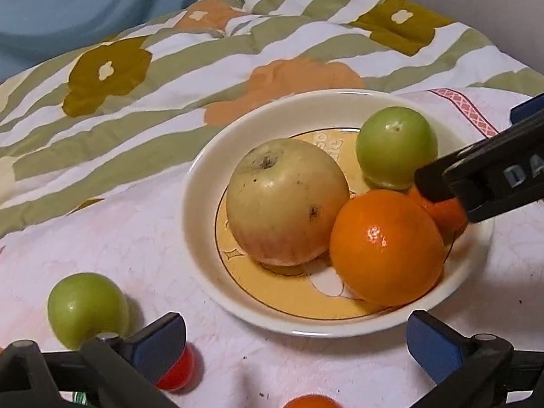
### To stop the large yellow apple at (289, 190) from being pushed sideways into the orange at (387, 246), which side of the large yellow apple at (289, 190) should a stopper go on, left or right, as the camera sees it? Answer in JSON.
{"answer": "right"}

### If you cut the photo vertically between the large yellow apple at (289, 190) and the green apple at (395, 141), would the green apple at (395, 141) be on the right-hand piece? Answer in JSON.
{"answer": "yes"}

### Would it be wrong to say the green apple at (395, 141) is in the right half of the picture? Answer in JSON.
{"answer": "no"}

